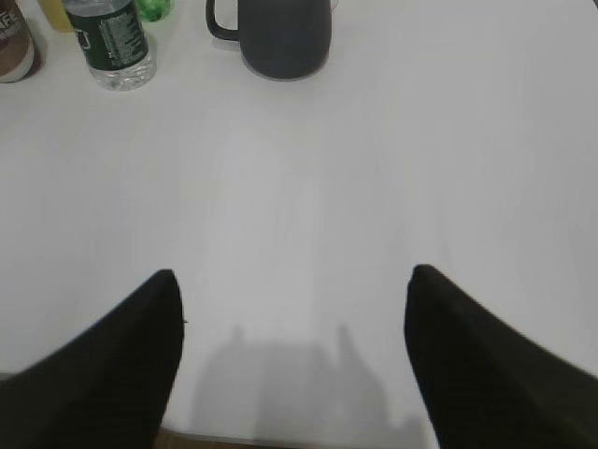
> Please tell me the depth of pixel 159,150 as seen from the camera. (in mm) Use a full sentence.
Along the camera's viewing axis, pixel 159,150 is 382 mm out.
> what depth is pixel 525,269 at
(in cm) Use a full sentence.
Measured from the camera, pixel 525,269 is 31.5 cm away.
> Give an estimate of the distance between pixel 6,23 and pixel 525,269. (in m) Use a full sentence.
Going straight from pixel 6,23 to pixel 525,269 covers 0.458 m.
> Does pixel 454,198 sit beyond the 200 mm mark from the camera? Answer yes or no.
Yes
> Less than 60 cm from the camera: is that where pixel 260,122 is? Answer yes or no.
Yes
